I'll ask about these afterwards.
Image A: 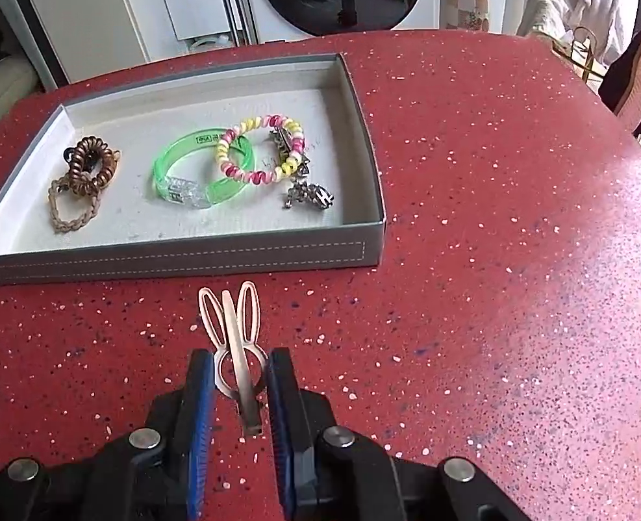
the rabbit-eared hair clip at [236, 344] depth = 5in
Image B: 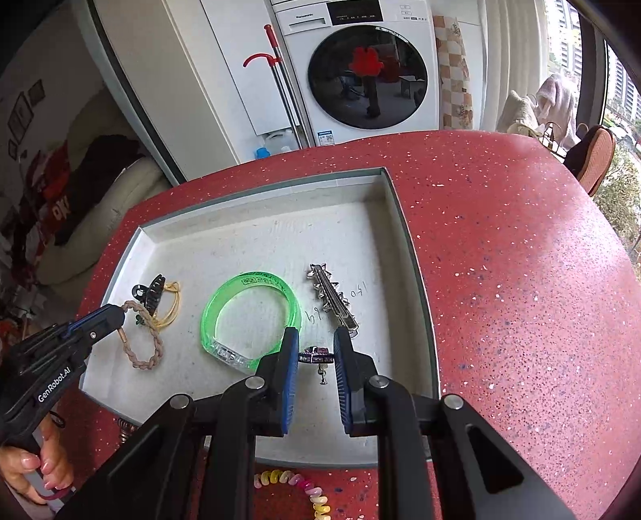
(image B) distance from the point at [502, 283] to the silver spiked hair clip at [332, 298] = 5in
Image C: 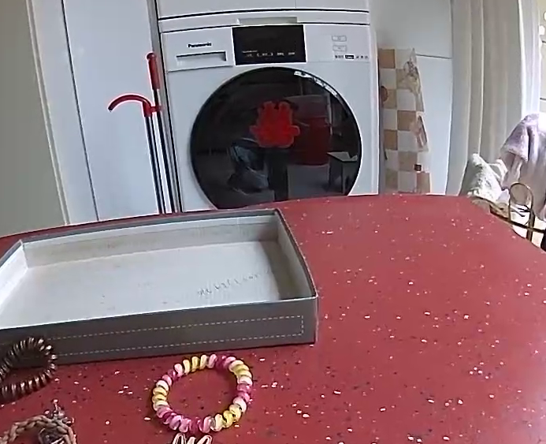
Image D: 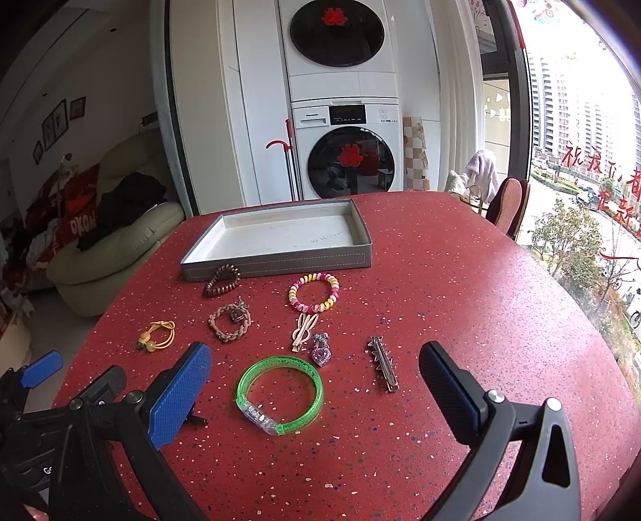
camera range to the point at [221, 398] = 8in
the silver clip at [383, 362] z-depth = 8in
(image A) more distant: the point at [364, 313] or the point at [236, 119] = The point at [236, 119]
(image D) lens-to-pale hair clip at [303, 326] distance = 10in
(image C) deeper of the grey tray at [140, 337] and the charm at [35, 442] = The grey tray
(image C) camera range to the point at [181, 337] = 13in
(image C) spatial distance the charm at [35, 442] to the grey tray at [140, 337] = 4in
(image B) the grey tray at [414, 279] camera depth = 6in
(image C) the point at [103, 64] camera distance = 52in
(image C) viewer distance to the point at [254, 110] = 54in
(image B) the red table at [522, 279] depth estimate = 6in
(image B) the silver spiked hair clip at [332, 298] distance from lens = 6in
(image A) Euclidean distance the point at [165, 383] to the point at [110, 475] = 6in
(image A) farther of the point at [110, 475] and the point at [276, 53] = The point at [276, 53]
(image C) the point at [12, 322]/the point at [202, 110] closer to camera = The point at [12, 322]
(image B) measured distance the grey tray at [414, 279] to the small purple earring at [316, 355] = 3in
